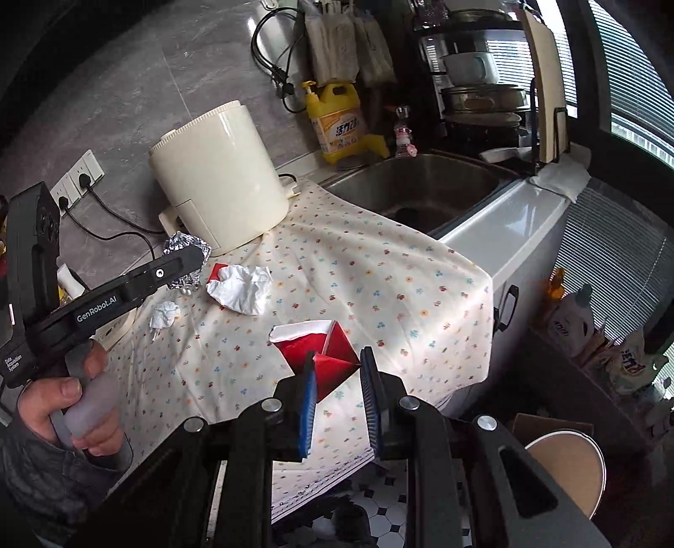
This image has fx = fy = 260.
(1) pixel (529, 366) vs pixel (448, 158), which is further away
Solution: Pixel (529, 366) is more distant.
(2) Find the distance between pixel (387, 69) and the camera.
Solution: 49.7 cm or so.
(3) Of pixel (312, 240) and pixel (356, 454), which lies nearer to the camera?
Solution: Going with pixel (356, 454).
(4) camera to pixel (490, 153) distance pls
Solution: The depth is 35.2 cm.
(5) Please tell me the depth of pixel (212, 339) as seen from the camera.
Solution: Pixel (212, 339) sits about 31.4 cm away.
